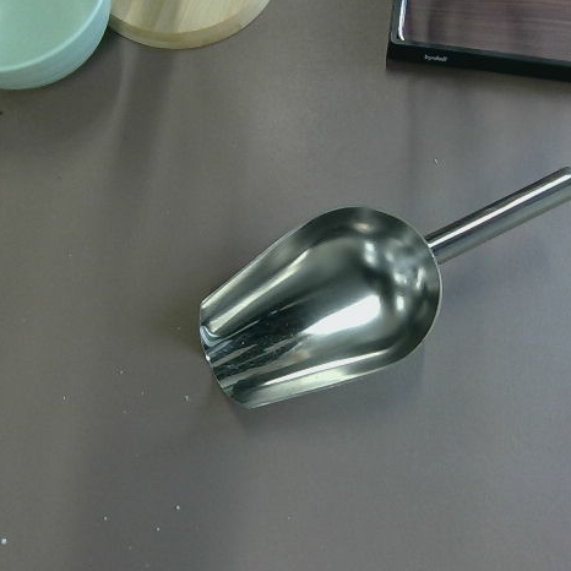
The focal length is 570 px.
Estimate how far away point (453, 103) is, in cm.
39.5
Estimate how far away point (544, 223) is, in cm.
37.6
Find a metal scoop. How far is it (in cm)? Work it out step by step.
Location: (338, 300)
Edge pixels: (362, 208), (425, 334)
Span in pixels = √((425 - 362)² + (334 - 208)²) = 141 px
Physical span ≈ 8.1 cm
Depth = focal length · physical span / span in pixels = 570 · 8.1 / 141 = 32.7 cm
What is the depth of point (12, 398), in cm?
34.9
